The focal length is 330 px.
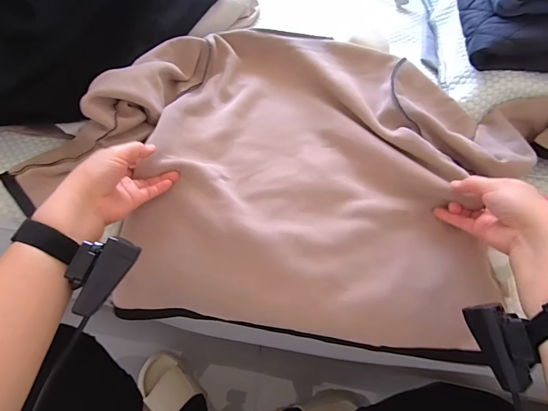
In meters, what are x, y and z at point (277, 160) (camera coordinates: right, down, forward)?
(0.003, -0.069, 0.495)

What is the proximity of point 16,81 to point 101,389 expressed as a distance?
1.532 ft

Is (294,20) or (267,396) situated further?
(267,396)

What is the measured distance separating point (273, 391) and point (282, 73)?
1273 mm

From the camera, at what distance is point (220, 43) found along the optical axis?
22.27 inches

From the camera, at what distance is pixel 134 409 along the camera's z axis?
0.544 metres

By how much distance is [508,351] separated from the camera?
319mm

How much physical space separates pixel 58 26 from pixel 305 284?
1.538 ft

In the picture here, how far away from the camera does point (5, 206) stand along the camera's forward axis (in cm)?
41.4

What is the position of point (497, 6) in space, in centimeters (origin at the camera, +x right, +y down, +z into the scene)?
(34.3, -31.1, 53.1)

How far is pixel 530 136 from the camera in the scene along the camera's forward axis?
54.2cm

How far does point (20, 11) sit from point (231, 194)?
0.337 m

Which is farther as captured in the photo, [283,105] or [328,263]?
[283,105]

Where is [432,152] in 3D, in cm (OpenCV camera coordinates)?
(21.1, -7.4, 46.7)

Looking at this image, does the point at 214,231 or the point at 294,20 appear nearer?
the point at 214,231

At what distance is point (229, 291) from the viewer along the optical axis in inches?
16.40

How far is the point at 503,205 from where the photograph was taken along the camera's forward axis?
37.3 centimetres

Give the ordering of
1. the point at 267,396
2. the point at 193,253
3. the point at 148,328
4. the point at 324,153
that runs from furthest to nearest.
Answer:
the point at 267,396, the point at 148,328, the point at 324,153, the point at 193,253

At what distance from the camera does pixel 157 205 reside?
1.359 feet

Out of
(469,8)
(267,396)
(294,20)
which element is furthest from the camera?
(267,396)

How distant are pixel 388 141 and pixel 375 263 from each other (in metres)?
0.184

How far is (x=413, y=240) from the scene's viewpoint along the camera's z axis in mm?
451

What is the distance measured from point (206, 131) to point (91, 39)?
0.222 metres
